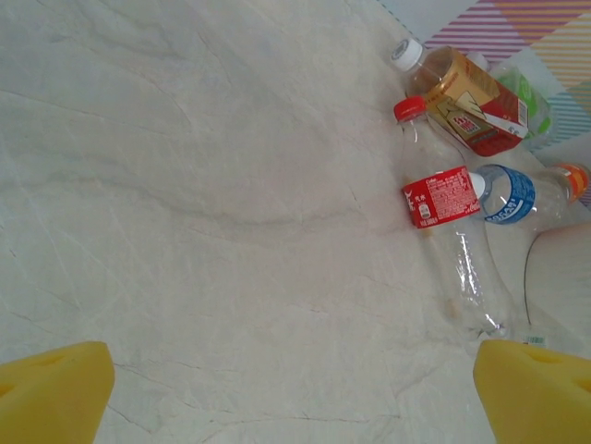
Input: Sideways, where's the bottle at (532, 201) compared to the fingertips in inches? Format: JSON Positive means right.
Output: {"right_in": 10.5}
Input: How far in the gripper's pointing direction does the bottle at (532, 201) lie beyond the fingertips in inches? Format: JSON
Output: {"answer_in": 11.7}
